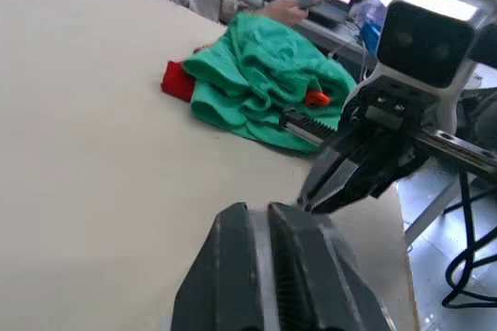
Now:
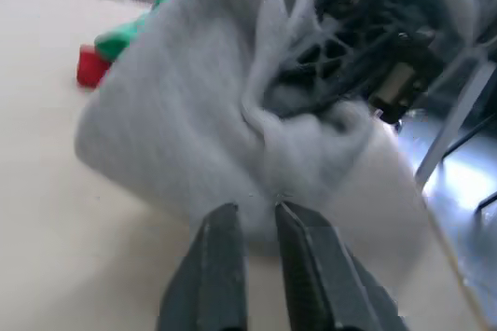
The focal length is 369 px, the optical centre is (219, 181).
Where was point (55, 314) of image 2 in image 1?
[154, 250]
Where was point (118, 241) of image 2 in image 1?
[191, 215]
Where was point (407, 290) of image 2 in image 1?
hidden
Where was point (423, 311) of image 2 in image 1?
hidden
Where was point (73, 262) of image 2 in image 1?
[164, 222]
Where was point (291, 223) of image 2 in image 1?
on the gripper
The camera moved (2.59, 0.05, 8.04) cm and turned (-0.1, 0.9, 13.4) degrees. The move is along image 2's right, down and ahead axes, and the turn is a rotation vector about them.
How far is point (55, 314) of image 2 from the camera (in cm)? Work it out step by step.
Same point in image 1: (154, 250)
Lens distortion: small
Corrected for the turn = (154, 250) rotated by (0.1, -0.9, -13.4) degrees = (166, 263)
Parallax in x = 166 - 55 = 111 px
Pixels from centre = 166 - 219 = -53 px
Depth = (focal length · move right - pixels from centre · move ahead) / parallax = (369 · 2.59 - (-53) · 8.04) / 111 = (955.71 - (-426.12)) / 111 = 1381.83 / 111 = 12.4 cm
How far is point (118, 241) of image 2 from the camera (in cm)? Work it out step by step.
Same point in image 1: (191, 215)
Lens distortion: small
Corrected for the turn = (191, 215) rotated by (0.1, -0.9, -13.4) degrees = (194, 221)
Parallax in x = 194 - 118 = 76 px
Pixels from centre = 194 - 219 = -25 px
Depth = (focal length · move right - pixels from centre · move ahead) / parallax = (369 · 2.59 - (-25) · 8.04) / 76 = (955.71 - (-201)) / 76 = 1156.71 / 76 = 15.2 cm
